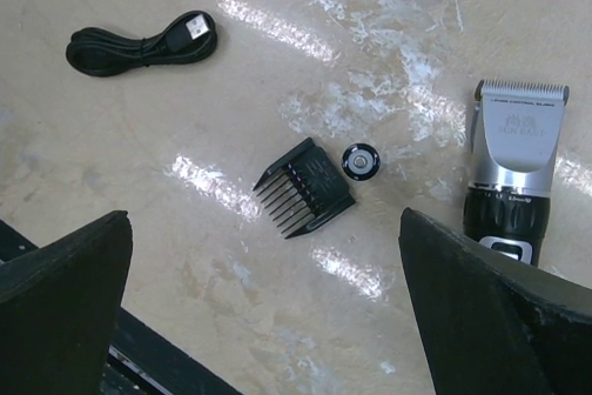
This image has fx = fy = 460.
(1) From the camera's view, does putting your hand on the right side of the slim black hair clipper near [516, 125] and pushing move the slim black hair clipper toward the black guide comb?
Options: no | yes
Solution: yes
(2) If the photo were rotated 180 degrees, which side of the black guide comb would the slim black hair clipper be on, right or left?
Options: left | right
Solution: left
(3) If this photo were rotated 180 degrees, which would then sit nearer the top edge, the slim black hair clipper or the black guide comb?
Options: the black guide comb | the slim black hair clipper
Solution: the black guide comb
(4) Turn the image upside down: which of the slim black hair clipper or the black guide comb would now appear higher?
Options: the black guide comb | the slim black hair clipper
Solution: the black guide comb
